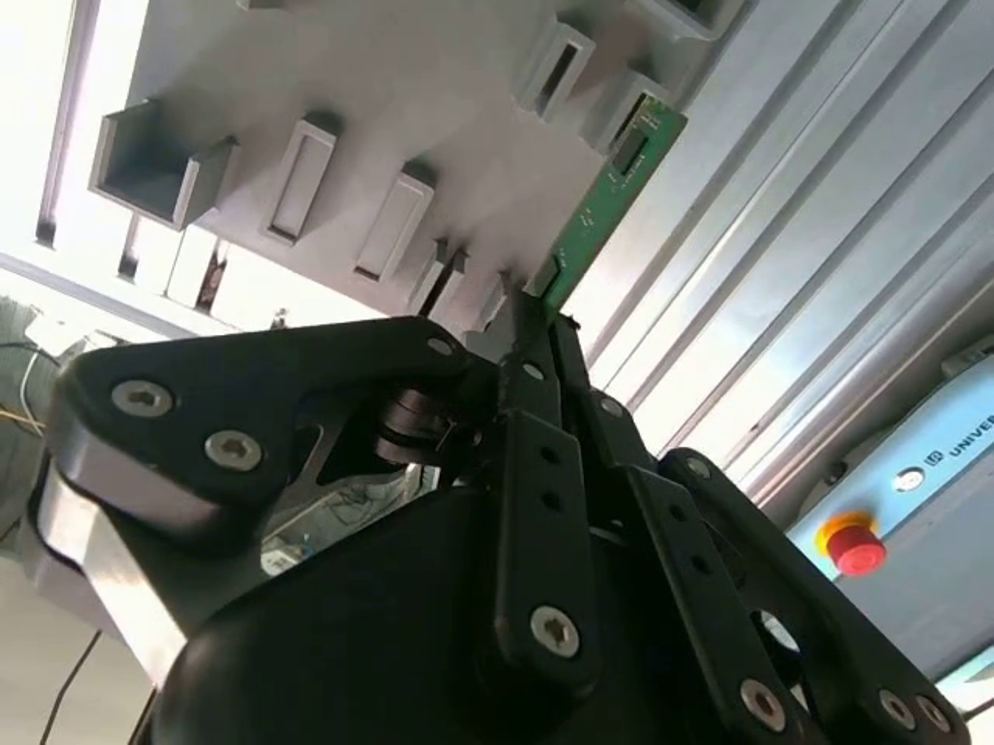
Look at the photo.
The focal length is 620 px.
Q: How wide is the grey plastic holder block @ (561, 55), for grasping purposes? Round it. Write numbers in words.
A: Two centimetres
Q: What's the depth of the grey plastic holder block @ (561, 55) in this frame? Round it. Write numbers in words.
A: Twenty-four centimetres
